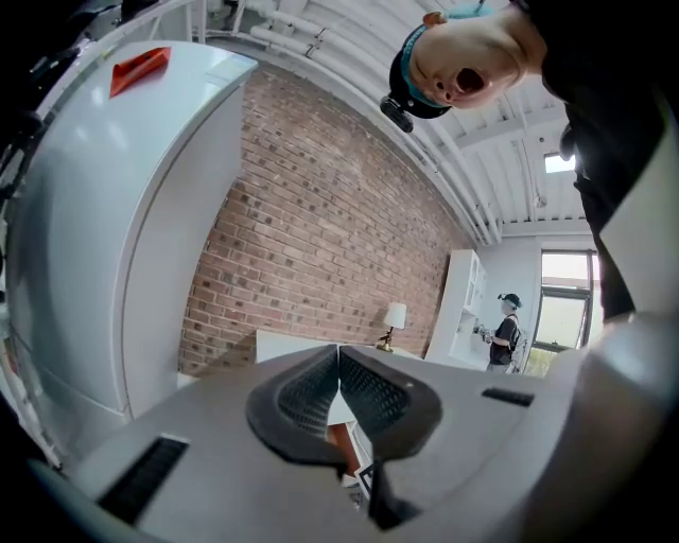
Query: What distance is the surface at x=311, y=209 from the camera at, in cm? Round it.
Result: roughly 92 centimeters
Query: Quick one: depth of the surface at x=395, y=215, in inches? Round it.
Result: roughly 50 inches
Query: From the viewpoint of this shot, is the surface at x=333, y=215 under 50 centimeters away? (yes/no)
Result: no
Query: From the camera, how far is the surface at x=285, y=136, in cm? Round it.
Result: roughly 80 centimeters
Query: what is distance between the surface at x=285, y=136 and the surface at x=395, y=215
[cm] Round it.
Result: roughly 102 centimeters
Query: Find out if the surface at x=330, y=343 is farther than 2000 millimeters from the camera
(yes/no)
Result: no
